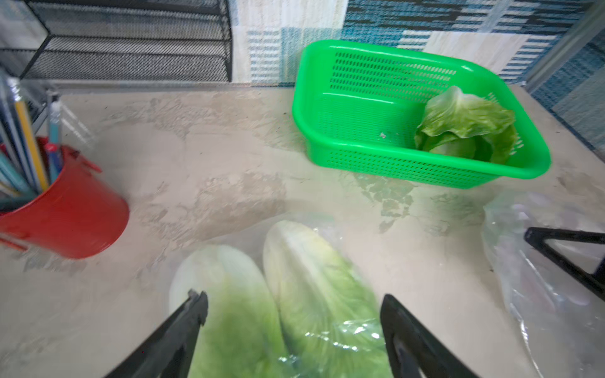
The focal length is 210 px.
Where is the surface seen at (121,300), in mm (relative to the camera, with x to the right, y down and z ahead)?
(-204, 131, 252)

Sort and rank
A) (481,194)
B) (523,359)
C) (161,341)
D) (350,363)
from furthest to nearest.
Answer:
(481,194)
(523,359)
(350,363)
(161,341)

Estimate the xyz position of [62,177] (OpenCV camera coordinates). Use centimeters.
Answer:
(-22.4, -0.5, 20.6)

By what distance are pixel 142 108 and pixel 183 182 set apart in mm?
198

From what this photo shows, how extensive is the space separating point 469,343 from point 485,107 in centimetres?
31.6

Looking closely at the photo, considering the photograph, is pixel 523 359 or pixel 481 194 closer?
pixel 523 359

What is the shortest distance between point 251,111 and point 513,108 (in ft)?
1.535

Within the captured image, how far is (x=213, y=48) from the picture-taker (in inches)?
15.79

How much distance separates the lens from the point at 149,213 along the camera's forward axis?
0.309 metres

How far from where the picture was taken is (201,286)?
0.612 ft

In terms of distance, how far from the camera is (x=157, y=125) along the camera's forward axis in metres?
0.398

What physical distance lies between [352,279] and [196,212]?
0.234 m

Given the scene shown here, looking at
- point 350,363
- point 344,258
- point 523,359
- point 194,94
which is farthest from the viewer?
point 194,94

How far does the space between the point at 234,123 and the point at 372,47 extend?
304 mm

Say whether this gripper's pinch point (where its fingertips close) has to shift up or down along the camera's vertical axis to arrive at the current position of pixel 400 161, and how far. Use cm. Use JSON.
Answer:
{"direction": "up", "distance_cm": 8.0}

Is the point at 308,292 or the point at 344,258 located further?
the point at 344,258

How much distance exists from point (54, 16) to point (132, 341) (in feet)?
1.622

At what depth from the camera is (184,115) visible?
41.6cm

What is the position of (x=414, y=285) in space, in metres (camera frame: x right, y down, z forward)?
(0.164, 0.129, 0.285)

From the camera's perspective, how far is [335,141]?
0.274 metres

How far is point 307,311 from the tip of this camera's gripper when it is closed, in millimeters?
103

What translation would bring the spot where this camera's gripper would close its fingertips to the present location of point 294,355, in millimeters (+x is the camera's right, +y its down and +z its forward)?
(1, 81, 77)

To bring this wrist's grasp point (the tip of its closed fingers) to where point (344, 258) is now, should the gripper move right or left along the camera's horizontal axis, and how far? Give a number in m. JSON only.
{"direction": "right", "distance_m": 0.054}

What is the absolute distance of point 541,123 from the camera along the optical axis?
0.497 meters

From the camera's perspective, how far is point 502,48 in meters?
0.521

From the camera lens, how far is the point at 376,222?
32.9cm
